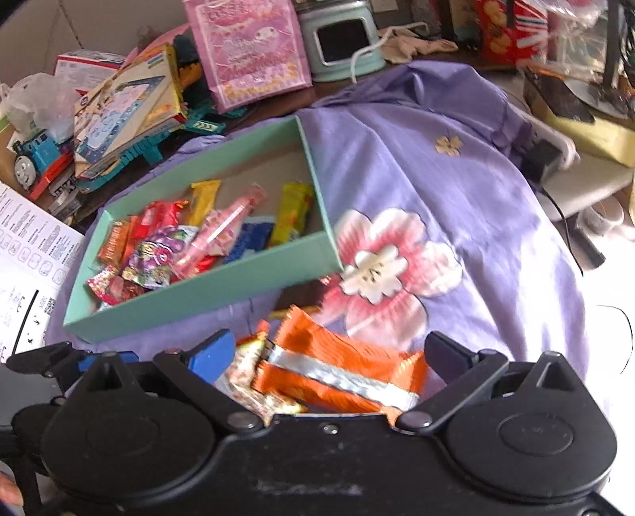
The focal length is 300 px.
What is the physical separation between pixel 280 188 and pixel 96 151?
1.652 ft

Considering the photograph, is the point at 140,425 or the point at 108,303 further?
the point at 108,303

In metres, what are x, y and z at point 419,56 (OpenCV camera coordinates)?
(0.218, -0.498, 0.559)

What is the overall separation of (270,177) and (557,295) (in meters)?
0.381

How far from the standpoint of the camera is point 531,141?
1.072 feet

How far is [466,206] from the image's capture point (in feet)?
0.961

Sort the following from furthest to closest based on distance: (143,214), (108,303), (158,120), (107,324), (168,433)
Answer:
1. (158,120)
2. (143,214)
3. (108,303)
4. (107,324)
5. (168,433)

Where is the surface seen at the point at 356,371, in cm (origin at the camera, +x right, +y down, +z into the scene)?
(1.9, 7.6, 19.5)

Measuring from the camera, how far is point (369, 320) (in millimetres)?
246

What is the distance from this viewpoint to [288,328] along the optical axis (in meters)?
0.220

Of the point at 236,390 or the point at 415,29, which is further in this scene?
the point at 415,29

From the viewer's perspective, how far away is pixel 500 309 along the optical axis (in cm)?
21.9

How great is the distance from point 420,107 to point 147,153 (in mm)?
574

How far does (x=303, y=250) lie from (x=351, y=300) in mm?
61

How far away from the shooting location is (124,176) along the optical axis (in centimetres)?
59.1

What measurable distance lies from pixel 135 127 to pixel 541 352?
2.478 feet

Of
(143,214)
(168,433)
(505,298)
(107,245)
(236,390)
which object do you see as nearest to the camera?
(168,433)

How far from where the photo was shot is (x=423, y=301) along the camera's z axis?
0.241 meters

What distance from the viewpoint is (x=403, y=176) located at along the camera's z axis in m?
0.338

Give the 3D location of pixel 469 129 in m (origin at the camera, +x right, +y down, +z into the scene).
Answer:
(0.203, -0.192, 0.359)

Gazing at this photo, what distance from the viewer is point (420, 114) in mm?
394

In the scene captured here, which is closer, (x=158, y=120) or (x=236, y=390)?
(x=236, y=390)

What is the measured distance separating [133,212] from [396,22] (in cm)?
95.9
